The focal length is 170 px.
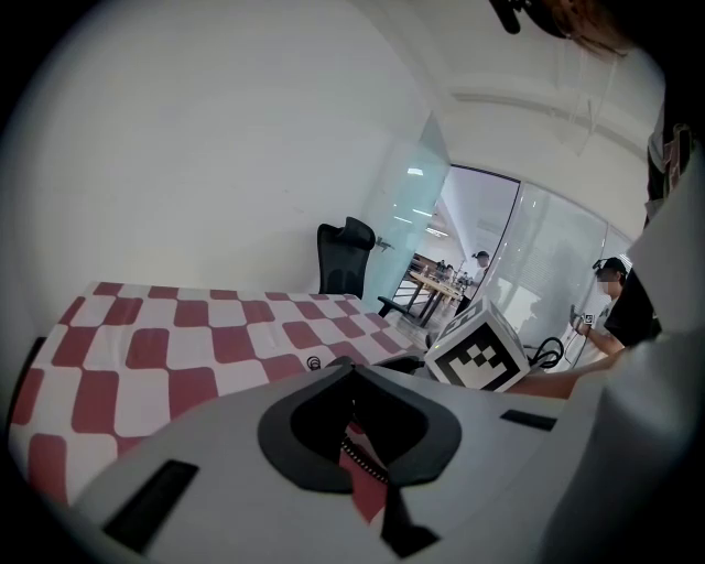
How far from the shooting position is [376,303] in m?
1.94

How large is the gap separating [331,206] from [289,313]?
2.889ft

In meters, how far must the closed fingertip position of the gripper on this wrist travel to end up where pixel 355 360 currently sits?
0.24

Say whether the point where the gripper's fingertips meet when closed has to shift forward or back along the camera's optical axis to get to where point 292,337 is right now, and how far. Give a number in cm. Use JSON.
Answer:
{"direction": "forward", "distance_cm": 20.4}

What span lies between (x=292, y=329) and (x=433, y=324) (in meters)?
3.12

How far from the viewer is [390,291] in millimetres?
2059

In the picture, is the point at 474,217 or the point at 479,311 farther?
the point at 474,217

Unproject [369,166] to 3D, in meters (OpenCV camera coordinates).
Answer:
(0.120, -0.855, 1.074)

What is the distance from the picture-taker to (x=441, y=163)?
1.56 metres

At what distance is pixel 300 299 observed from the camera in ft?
1.54

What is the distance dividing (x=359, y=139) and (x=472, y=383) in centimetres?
131.8

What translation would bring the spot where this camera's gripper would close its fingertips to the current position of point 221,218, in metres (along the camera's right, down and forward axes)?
(-0.640, -0.364, 0.541)

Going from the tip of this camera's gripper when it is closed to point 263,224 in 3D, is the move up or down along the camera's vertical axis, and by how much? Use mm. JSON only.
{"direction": "up", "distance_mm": 373}

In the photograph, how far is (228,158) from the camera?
0.54 m

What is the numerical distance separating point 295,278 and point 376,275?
2.772ft

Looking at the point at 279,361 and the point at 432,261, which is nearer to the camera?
the point at 279,361

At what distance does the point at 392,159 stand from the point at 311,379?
1.56 m

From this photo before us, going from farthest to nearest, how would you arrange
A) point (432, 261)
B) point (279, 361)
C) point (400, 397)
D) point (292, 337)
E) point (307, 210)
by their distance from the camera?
point (432, 261) > point (307, 210) > point (292, 337) > point (279, 361) > point (400, 397)

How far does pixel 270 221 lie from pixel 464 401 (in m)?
1.00

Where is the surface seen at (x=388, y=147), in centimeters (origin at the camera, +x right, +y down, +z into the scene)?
(27.3, -106.0, 106.8)

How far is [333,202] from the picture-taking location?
1.03m

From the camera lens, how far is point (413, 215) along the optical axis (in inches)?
64.68

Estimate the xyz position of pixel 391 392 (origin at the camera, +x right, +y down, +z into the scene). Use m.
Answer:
(0.018, 0.053, 0.070)

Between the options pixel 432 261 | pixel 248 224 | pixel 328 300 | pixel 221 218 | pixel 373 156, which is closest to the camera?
pixel 328 300

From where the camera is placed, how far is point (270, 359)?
0.797 feet

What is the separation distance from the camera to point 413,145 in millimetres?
1203

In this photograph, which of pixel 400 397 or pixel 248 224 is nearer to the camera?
pixel 400 397
